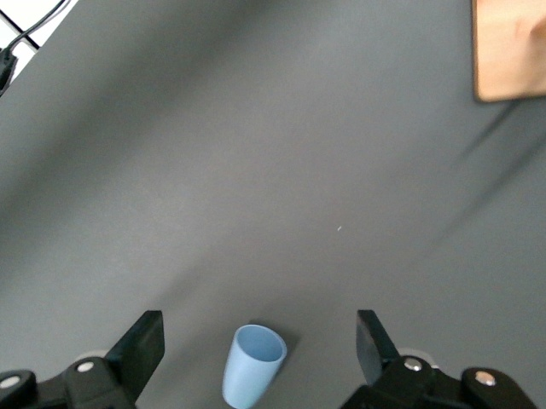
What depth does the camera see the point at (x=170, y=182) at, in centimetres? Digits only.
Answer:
50.6
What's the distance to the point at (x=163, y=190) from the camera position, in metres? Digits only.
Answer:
0.508
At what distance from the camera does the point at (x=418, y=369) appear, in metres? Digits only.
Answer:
0.101
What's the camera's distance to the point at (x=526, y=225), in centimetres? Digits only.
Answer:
47.7
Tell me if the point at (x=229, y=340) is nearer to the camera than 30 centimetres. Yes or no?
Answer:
no
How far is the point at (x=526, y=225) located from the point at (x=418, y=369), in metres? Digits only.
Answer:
0.496
